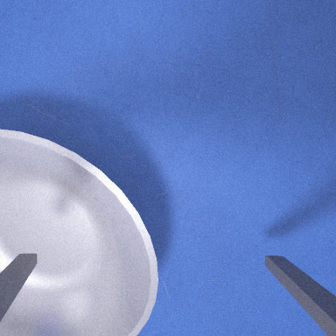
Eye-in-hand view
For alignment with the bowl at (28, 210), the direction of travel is left.
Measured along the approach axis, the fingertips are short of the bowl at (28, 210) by 2.9 centimetres.
